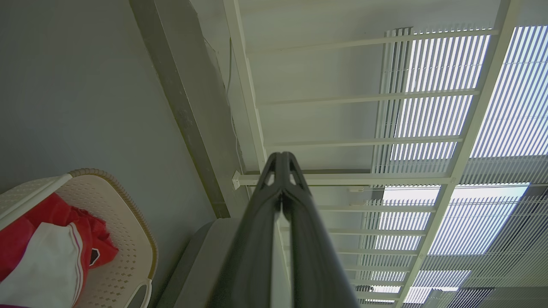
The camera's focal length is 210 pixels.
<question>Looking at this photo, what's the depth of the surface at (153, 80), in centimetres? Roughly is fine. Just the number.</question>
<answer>64</answer>
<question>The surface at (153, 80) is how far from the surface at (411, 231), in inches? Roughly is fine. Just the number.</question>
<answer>55</answer>
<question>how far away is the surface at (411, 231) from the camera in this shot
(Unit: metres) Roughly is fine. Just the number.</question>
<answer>1.13</answer>
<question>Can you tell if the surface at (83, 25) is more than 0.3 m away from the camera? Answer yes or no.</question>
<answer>Yes</answer>
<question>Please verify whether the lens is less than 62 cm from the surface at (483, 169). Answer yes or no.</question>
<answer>No</answer>
